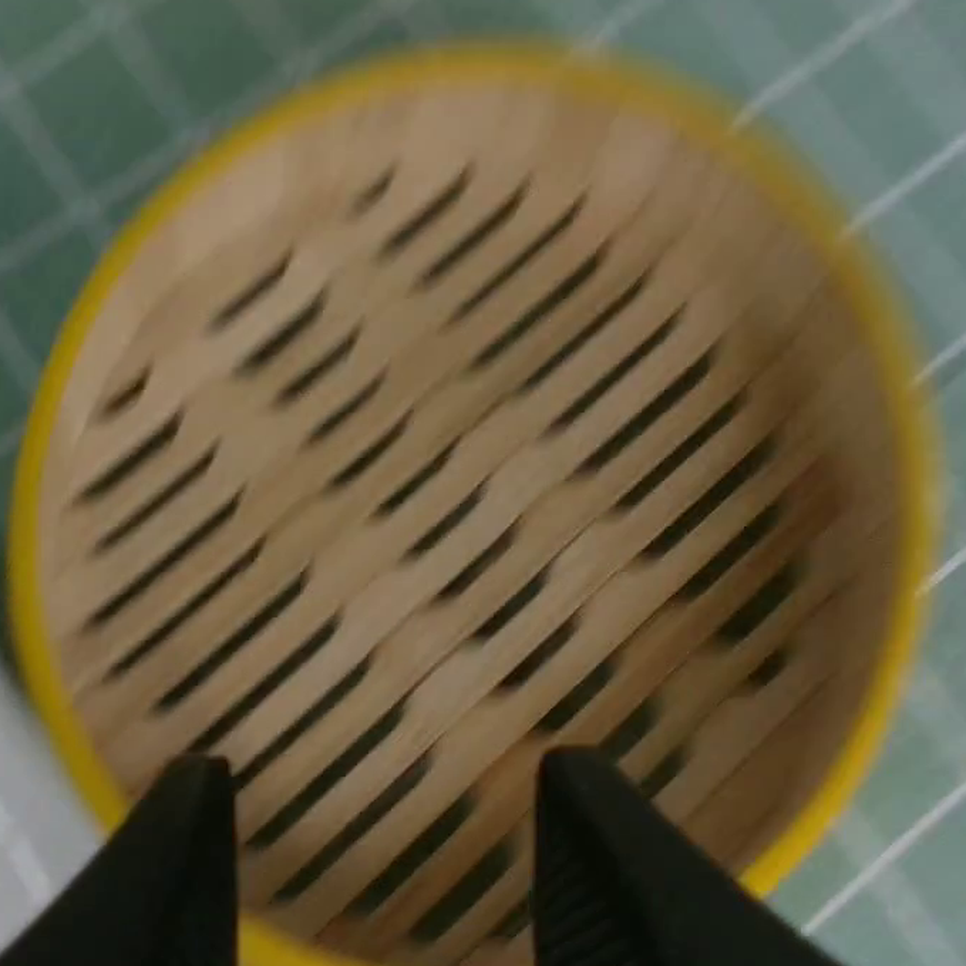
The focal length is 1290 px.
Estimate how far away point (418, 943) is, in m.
0.304
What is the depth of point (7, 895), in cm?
32.2
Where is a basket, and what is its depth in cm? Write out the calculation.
Position in the image: (474, 508)
Opposite edges: (45, 718), (899, 323)
Span in pixels = sqrt((899 - 45)^2 + (718 - 323)^2) = 941 px
True span ≈ 23.7 cm
Depth = focal length * true span / span in pixels = 1290 * 23.7 / 941 = 32.5 cm
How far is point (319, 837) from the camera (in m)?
0.309
